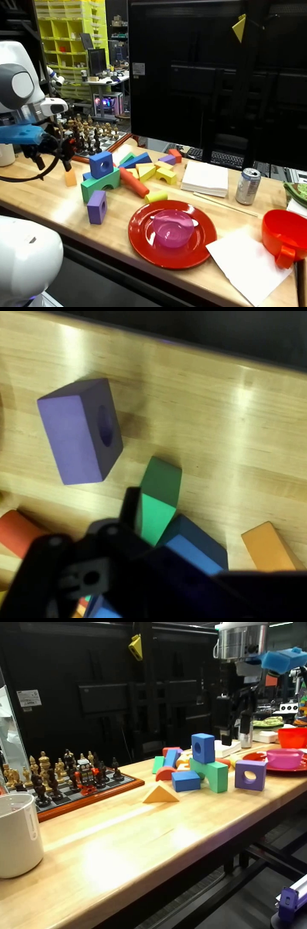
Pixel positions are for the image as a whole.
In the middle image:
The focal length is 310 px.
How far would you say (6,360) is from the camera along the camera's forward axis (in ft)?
1.029

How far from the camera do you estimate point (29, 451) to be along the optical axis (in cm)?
35.4

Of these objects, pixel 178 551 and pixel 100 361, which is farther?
pixel 178 551

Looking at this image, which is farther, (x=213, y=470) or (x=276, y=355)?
(x=276, y=355)

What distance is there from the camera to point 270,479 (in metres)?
0.321

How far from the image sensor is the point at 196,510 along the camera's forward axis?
1.151ft

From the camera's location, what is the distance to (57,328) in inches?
11.50

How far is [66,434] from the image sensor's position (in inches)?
9.90

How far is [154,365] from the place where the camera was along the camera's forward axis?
291 millimetres

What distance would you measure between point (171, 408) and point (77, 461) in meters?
0.106

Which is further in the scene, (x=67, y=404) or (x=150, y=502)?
(x=150, y=502)

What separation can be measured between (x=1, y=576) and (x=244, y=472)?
36.8cm

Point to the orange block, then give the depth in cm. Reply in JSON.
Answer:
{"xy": [267, 549], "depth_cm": 33.6}

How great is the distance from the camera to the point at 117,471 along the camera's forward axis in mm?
346

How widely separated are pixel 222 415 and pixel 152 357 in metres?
0.086

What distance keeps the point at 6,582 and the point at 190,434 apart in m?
0.347

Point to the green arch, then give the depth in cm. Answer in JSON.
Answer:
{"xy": [157, 518], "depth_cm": 27.3}

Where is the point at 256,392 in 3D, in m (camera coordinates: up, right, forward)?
(0.067, 0.096, 0.286)

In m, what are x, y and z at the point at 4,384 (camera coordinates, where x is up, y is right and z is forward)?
(0.081, -0.150, 0.325)
